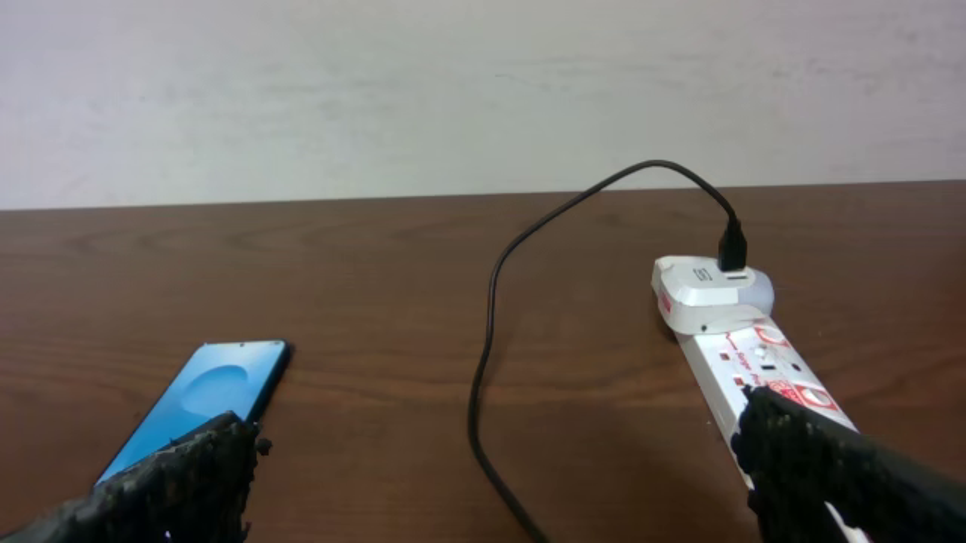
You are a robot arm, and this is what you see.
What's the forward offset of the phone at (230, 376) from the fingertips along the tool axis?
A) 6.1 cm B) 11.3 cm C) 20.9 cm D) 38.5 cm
C
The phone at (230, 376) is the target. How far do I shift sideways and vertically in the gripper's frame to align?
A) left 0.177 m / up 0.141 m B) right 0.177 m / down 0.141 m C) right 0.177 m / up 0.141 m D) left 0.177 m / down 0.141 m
D
